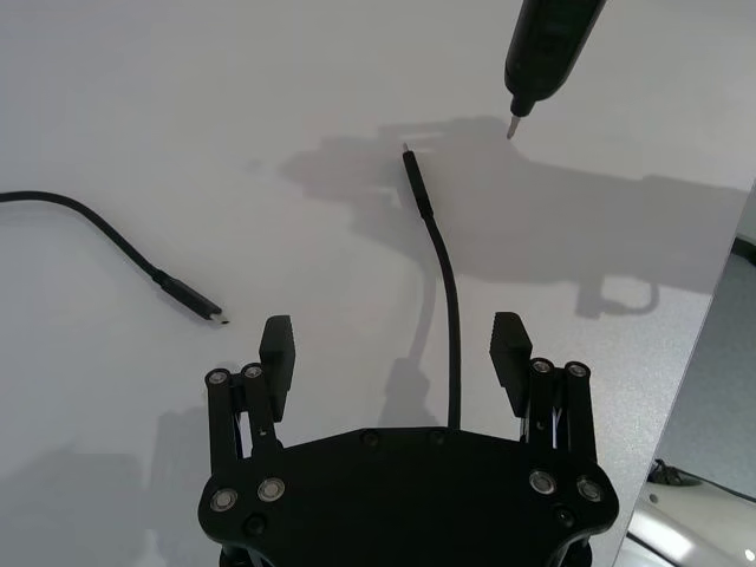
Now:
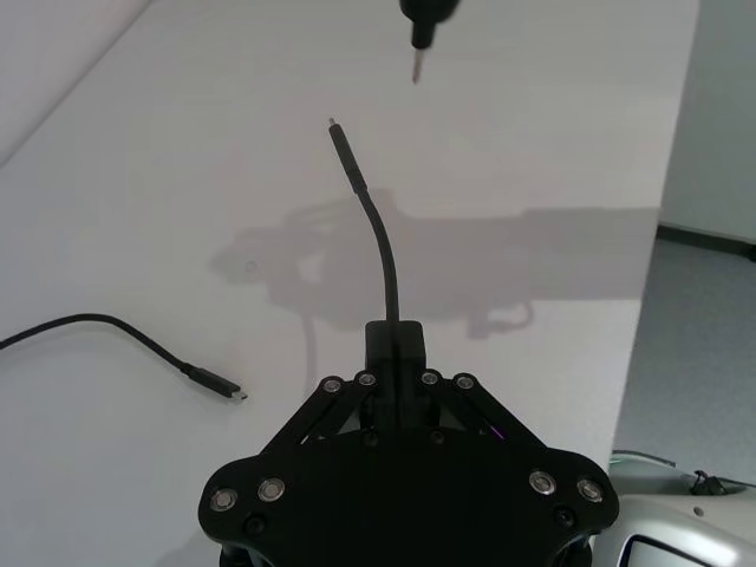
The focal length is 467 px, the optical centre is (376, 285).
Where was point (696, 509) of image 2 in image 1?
[651, 496]
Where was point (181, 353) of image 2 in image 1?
[153, 258]
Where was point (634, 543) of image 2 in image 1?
hidden
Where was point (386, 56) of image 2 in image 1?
out of view
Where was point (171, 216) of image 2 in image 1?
[164, 89]
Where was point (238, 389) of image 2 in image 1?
[218, 311]
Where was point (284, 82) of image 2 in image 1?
out of view
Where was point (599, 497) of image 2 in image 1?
on the gripper
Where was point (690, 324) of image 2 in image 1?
hidden
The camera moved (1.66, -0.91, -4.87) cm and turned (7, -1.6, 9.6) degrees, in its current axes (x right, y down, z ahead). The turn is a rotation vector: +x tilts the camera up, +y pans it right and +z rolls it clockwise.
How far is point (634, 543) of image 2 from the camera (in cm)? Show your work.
In image 1: hidden, so can't triangulate
Estimated depth ≈ 67.8 cm
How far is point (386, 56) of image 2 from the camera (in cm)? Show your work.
In image 1: out of view, so can't triangulate
Estimated depth ≈ 41.6 cm
